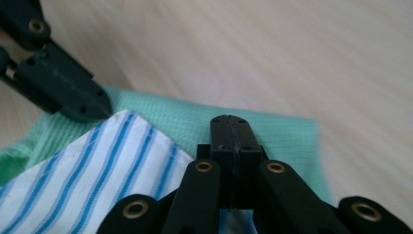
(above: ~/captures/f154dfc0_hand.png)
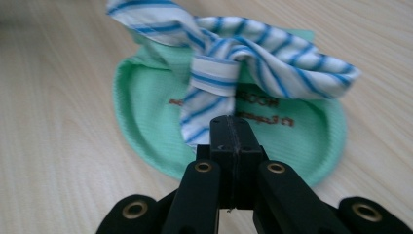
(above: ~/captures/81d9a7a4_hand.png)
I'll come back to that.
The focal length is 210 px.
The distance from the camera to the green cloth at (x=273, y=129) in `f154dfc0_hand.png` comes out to 118 millimeters.
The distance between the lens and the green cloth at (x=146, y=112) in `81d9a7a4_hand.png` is 171 millimeters.
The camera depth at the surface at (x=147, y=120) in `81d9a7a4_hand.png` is 168 millimeters.
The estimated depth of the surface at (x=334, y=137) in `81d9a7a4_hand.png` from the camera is 147 millimeters.
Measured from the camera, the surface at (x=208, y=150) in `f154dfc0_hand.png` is 83 millimeters away.
